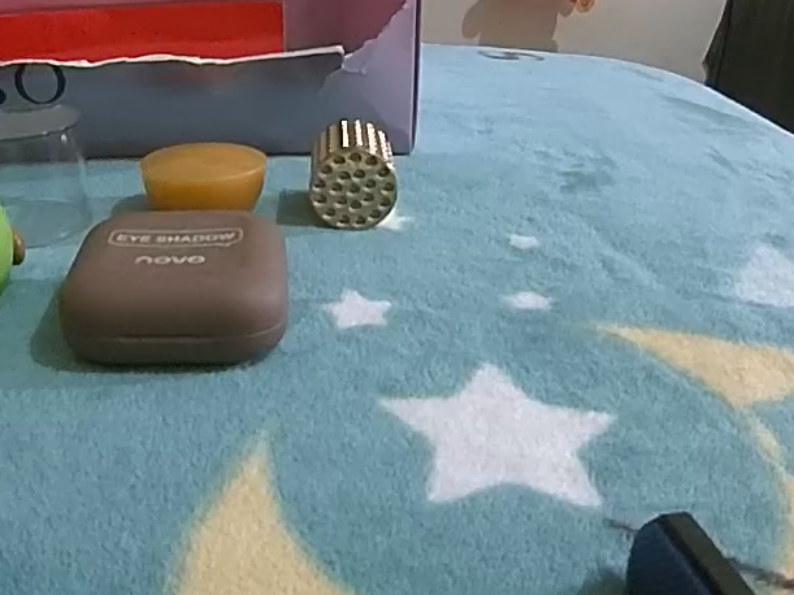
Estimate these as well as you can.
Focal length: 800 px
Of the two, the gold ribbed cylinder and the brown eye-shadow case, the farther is the gold ribbed cylinder.
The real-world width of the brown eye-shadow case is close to 4.6 cm.
